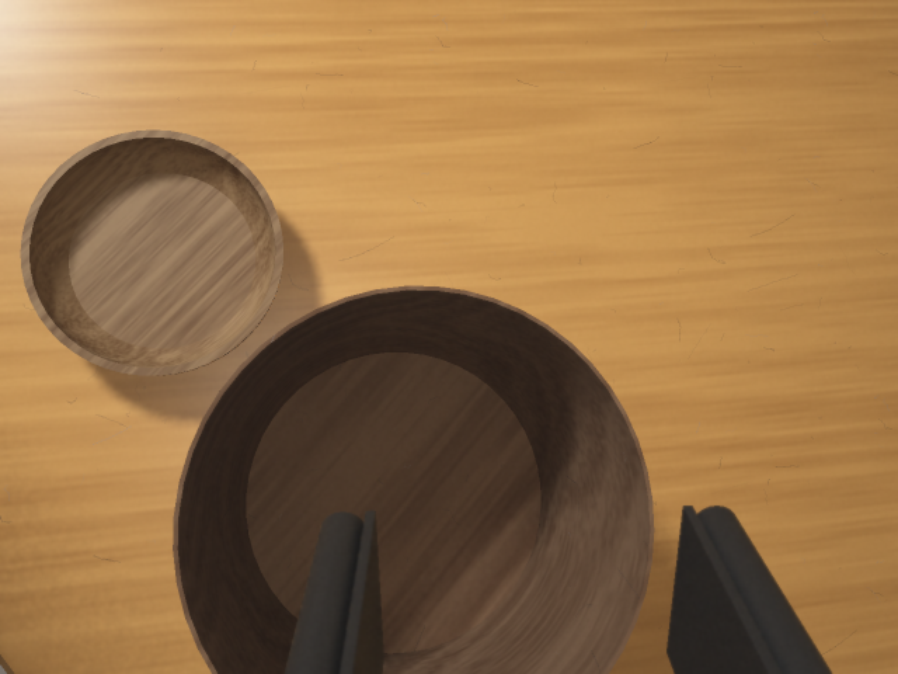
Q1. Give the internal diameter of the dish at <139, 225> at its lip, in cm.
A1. 7.8 cm

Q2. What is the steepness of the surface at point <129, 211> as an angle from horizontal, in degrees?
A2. 0 deg

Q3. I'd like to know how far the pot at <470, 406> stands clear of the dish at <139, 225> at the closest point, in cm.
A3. 2.0 cm

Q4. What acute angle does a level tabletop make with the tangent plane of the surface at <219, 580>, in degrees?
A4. 84 deg

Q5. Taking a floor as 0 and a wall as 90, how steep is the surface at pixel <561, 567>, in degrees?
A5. 84 deg

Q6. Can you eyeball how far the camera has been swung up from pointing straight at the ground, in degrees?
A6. 11 deg

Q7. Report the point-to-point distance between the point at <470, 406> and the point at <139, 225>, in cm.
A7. 13.2 cm

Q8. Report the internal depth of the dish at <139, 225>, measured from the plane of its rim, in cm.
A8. 1.3 cm

